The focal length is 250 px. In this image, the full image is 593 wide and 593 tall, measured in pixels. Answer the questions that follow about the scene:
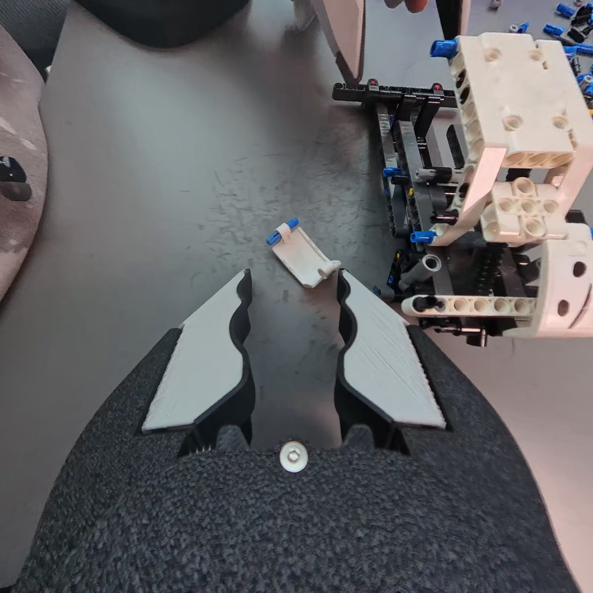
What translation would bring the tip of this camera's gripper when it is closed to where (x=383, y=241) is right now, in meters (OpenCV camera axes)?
(0.059, -0.023, 0.016)

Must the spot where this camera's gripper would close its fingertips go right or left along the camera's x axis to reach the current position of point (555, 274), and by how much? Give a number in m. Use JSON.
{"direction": "right", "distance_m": 0.086}

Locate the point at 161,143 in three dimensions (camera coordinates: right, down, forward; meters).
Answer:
(-0.096, -0.109, 0.177)

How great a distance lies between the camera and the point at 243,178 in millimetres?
175

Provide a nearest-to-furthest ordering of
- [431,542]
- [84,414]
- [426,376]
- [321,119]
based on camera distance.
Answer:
[431,542]
[426,376]
[84,414]
[321,119]

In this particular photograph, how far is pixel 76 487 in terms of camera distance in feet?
0.165

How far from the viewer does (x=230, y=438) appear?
0.058m

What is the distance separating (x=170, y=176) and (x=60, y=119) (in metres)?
0.091

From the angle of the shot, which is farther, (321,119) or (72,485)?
(321,119)

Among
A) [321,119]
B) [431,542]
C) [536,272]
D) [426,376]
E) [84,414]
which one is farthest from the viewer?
[321,119]

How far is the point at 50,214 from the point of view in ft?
0.526

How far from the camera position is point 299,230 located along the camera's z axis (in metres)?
0.164

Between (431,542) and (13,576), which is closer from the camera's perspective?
(431,542)

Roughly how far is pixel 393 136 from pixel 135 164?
17.9 centimetres

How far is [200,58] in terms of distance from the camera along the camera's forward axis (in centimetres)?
19.7

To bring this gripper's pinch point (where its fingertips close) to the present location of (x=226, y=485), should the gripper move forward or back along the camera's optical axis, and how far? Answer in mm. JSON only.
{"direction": "back", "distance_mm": 105}

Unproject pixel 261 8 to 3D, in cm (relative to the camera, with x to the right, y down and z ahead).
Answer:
(-3.0, -24.8, 21.4)

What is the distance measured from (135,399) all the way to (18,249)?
15.5 centimetres

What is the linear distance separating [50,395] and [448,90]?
33.2 cm

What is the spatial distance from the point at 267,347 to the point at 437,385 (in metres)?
0.097

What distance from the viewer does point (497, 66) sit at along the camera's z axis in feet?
0.298

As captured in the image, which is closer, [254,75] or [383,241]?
[383,241]

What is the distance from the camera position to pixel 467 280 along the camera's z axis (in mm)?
109

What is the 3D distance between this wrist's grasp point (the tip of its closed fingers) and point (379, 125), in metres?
0.124

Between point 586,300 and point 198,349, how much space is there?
0.427ft

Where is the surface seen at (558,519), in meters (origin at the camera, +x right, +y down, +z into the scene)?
(0.143, 0.121, 0.135)

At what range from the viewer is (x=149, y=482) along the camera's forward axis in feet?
0.156
